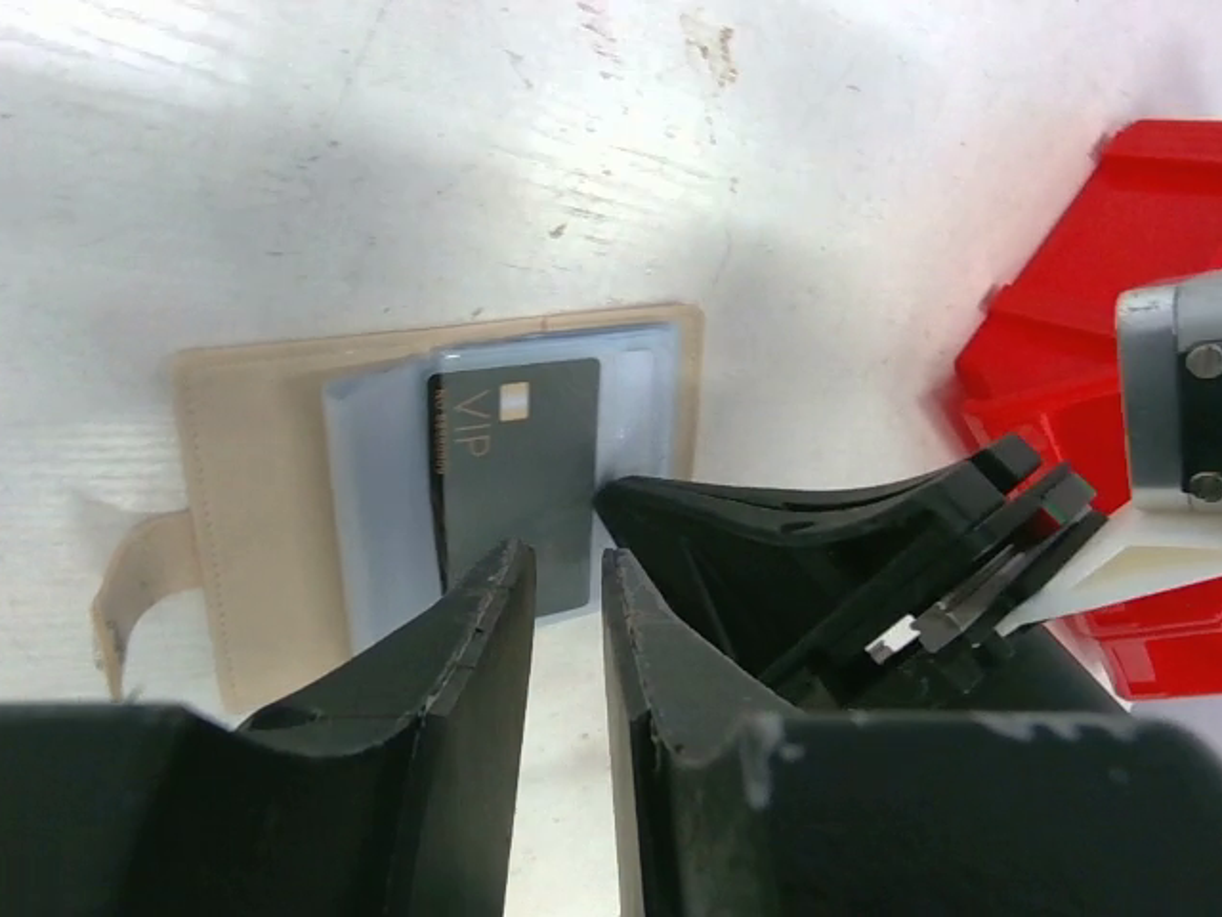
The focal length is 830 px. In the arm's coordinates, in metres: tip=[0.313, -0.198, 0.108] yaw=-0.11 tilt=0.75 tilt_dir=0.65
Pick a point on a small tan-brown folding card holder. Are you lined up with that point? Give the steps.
Small tan-brown folding card holder: pixel (245, 545)
Spot straight below the gripper: (373, 413)
Offset right in the image ~ -0.038 m
Offset up in the image ~ -0.030 m
Image right, in the arm's axes = (cos(yaw), sin(yaw)) = (cos(-0.11), sin(-0.11)) = (0.994, -0.110)
Image up, in the arm's axes = (-sin(yaw), cos(yaw)) = (0.110, 0.994)
Move = offset right * image right + offset up * image up = -0.038 * (0.994, -0.110) + (-0.030) * (0.110, 0.994) = (-0.041, -0.026) m
New position = tip + move = (0.313, -0.198) + (-0.041, -0.026) = (0.272, -0.224) m
Length of the move = sqrt((-0.041)**2 + (-0.026)**2) = 0.049 m
Lined up (within 0.02 m)? 0.049 >= 0.02, so no
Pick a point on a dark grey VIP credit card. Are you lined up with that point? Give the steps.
Dark grey VIP credit card: pixel (516, 411)
Spot straight below the gripper: (373, 413)
Offset right in the image ~ 0.040 m
Offset up in the image ~ -0.004 m
Image right, in the arm's axes = (cos(yaw), sin(yaw)) = (cos(-0.11), sin(-0.11)) = (0.994, -0.110)
Image up, in the arm's axes = (-sin(yaw), cos(yaw)) = (0.110, 0.994)
Move = offset right * image right + offset up * image up = 0.040 * (0.994, -0.110) + (-0.004) * (0.110, 0.994) = (0.039, -0.008) m
New position = tip + move = (0.313, -0.198) + (0.039, -0.008) = (0.352, -0.206) m
Length of the move = sqrt(0.039**2 + (-0.008)**2) = 0.040 m
Lined up (within 0.02 m)? 0.040 >= 0.02, so no
